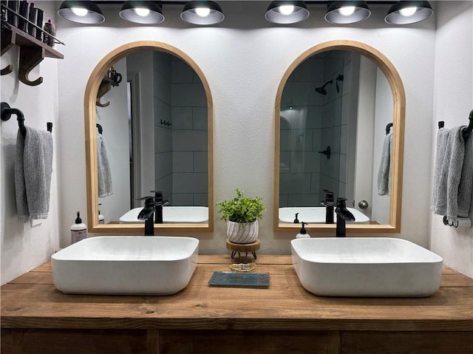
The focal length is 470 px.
the white planter long side: 0.13 m.
width of the arched mirror seen at x=340, y=138 in scene: 0.58 m.
the light wood mirror frame seen at x=395, y=139_width: 0.58 m.
